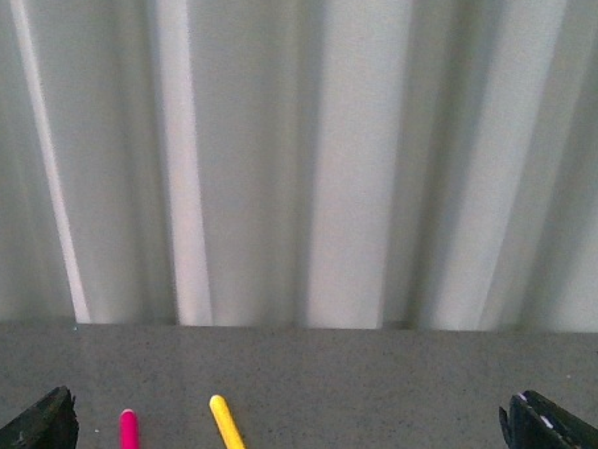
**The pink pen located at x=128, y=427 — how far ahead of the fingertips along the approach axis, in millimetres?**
281 millimetres

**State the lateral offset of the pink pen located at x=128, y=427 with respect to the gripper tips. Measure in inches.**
left: 4 inches

